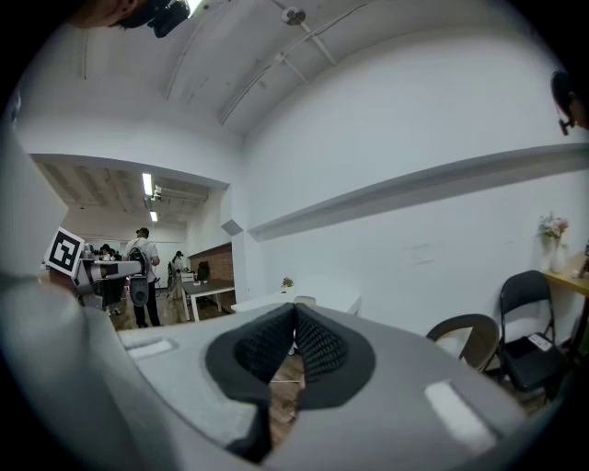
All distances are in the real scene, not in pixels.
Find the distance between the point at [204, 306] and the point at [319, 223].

3.46 meters

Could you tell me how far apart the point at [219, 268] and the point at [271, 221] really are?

2.12 meters

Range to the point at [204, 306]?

2.80 meters

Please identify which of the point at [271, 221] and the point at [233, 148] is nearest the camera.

The point at [271, 221]

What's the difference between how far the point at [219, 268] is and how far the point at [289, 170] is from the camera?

1.48 meters

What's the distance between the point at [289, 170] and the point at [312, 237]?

0.68 meters

